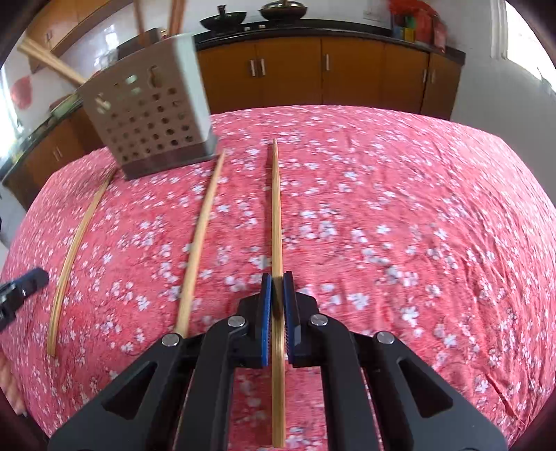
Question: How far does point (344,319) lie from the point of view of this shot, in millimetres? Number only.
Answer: 113

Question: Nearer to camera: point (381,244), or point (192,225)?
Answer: point (381,244)

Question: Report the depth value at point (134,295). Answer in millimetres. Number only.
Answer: 129

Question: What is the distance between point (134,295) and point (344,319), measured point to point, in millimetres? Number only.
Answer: 147

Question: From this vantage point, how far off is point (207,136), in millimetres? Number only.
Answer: 215

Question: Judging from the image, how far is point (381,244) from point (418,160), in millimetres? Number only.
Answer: 144

